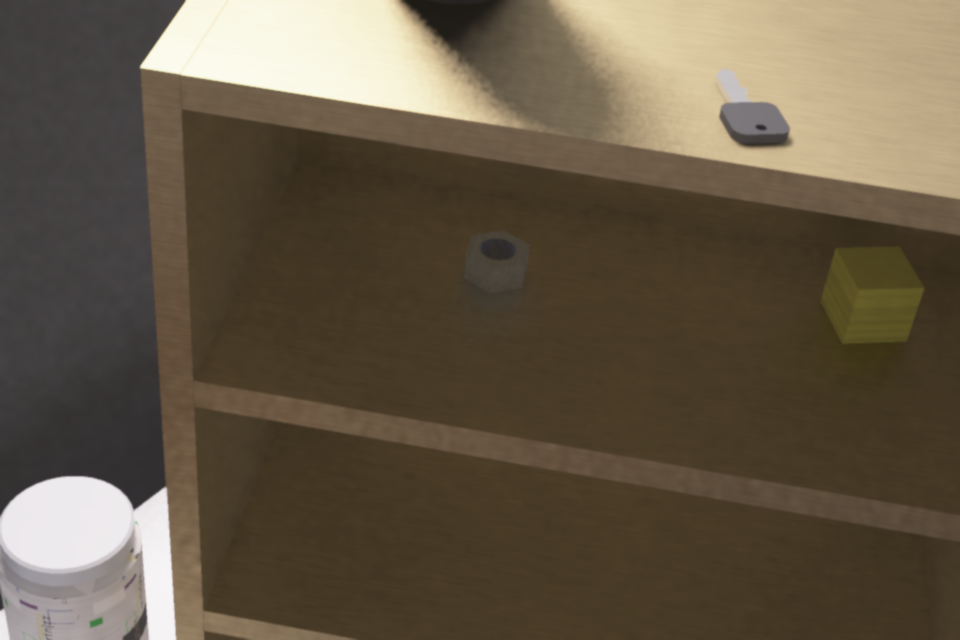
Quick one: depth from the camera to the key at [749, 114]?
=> 52.5 centimeters
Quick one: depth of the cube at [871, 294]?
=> 64.6 centimeters
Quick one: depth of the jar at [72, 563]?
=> 89.0 centimeters
